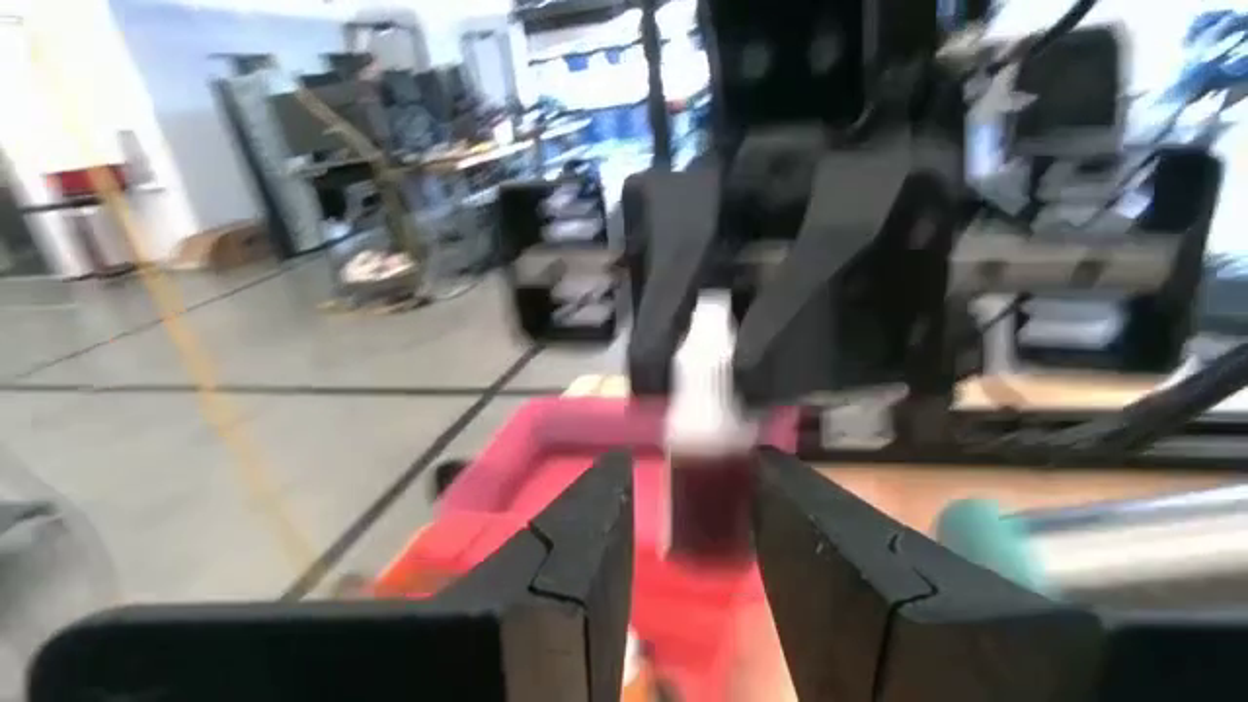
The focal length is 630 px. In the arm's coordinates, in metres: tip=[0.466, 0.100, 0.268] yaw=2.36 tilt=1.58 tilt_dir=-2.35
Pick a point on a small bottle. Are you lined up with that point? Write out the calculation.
Small bottle: at (704, 453)
Spot straight below the gripper: (687, 467)
Gap right in the picture ≈ 0.004 m
Gap up in the picture ≈ -0.001 m
Picture right, in the arm's axes = (cos(yaw), sin(yaw)) = (cos(2.36), sin(2.36)) = (-0.710, 0.704)
Picture up, in the arm's axes = (-sin(yaw), cos(yaw)) = (-0.704, -0.710)
Move = gap right × picture right + gap up × picture up = 0.004 × (-0.710, 0.704) + (-0.001) × (-0.704, -0.710) = (-0.002, 0.004) m
Goal = tip + move = (0.466, 0.100) + (-0.002, 0.004) = (0.464, 0.104) m
Length of the move = √((-0.002)² + 0.004²) = 0.004 m
Lined up (within 0.02 m)? 0.004 < 0.02, so yes
